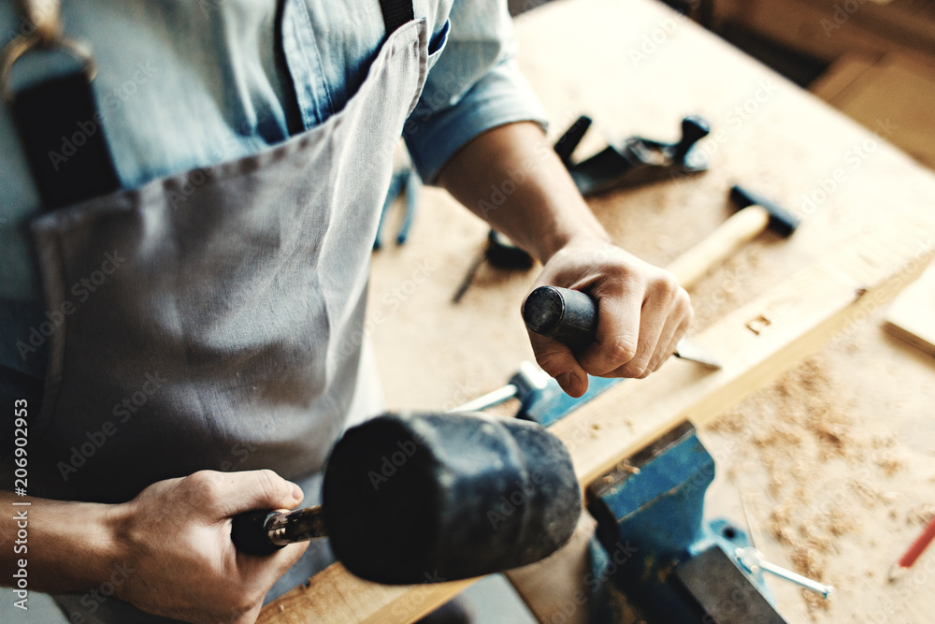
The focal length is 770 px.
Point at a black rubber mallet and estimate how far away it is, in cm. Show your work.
Position in the image: (433, 498)
Endpoints: (234, 523), (576, 481)
Apparent span = sqrt((576 - 234)^2 + (523 - 481)^2) = 345 px
True span ≈ 16.0 cm
Depth = focal length * true span / apparent span = 770 * 16.0 / 345 = 35.7 cm
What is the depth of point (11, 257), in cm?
38.9
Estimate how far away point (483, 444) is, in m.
0.359
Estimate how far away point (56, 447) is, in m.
0.479
